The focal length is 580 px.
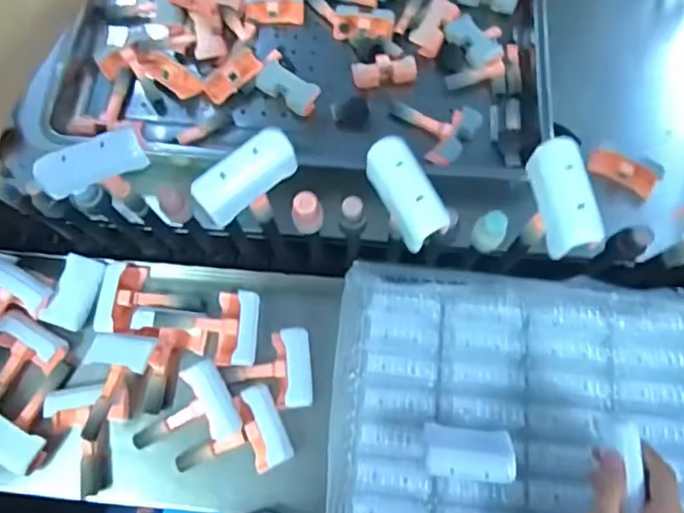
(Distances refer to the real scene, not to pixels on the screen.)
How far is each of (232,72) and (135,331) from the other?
32.6 centimetres

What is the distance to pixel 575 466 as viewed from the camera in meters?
0.523

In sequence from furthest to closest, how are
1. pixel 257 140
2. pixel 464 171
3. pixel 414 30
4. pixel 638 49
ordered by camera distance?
pixel 638 49, pixel 414 30, pixel 464 171, pixel 257 140

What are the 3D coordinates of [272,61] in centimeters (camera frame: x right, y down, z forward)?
(-8.6, -24.0, 69.7)

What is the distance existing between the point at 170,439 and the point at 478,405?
308mm

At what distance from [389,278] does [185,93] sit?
0.353 metres

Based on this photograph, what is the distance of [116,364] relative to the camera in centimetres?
59.1

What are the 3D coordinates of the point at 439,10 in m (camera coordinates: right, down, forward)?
(0.127, -0.321, 0.733)

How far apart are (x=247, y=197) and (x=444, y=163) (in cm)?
31.2

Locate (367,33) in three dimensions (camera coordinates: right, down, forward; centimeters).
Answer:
(3.2, -28.8, 72.8)

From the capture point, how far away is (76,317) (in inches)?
24.57

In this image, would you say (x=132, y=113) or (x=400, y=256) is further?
(x=132, y=113)

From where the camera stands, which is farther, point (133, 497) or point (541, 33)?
point (541, 33)

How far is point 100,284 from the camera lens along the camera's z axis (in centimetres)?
63.1

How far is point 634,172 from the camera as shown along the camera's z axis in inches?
26.06

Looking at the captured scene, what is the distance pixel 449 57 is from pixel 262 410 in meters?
0.482

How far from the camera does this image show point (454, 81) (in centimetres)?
71.6

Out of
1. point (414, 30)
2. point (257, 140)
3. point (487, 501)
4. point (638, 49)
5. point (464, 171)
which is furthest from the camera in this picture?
point (638, 49)

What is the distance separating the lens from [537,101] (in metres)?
0.672

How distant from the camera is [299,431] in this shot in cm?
60.3

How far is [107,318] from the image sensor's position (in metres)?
0.625

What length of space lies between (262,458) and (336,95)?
414 mm

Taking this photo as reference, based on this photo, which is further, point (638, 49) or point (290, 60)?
point (638, 49)
